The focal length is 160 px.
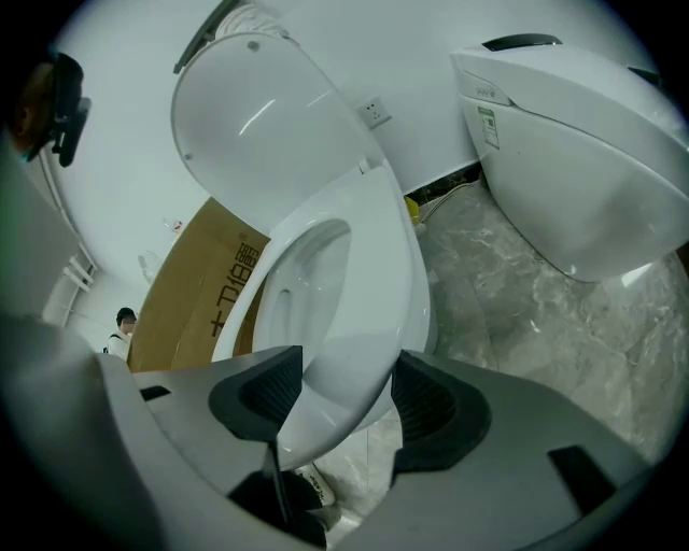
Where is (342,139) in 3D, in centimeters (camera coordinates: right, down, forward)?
(-0.5, -22.6, 23.7)

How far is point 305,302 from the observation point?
1.348ft

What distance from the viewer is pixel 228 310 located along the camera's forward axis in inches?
17.08

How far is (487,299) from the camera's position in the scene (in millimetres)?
390

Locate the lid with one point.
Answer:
(268, 117)

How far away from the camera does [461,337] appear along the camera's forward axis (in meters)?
0.396

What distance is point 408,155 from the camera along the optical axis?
520 millimetres

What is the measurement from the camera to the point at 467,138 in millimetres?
425

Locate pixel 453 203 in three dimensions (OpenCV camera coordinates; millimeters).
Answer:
(458, -281, 591)

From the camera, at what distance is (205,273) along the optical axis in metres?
0.407

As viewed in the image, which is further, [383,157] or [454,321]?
[454,321]

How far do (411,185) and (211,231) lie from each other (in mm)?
792

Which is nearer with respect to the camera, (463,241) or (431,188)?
(463,241)

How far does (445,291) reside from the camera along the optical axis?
0.484 m

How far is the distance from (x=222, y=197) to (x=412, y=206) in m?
0.710

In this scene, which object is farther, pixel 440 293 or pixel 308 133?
pixel 440 293

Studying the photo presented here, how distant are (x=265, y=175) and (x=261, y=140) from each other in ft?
0.245

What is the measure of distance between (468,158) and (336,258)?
67.5cm
